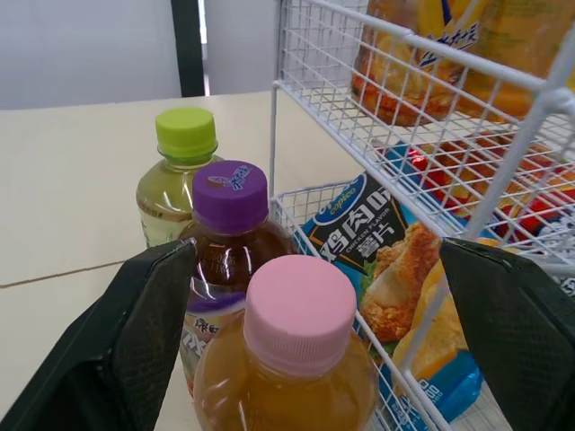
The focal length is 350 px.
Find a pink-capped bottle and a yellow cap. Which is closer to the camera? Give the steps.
Pink-capped bottle: at (288, 367), depth ~ 8.7 cm
Yellow cap: at (184, 129), depth ~ 17.0 cm
Depths: 8.7 < 17.0
Answer: pink-capped bottle
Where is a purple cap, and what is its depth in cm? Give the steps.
Position in the image: (228, 188)
Endpoints: (193, 199), (266, 194)
Span in the image = sqrt((266 - 193)**2 + (199 - 194)**2) = 73 px
Physical span ~ 2.7 cm
Distance = focal length * physical span / span in the image = 350 * 2.7 / 73 = 12.9 cm
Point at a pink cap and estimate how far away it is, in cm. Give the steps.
Position in the image: (300, 301)
Endpoints: (288, 373), (309, 257)
Span in the image = sqrt((309 - 288)**2 + (373 - 257)**2) = 118 px
Physical span ~ 3.2 cm
Distance = focal length * physical span / span in the image = 350 * 3.2 / 118 = 9.5 cm
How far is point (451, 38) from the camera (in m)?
0.181
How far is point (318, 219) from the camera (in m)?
0.270
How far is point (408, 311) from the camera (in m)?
0.198
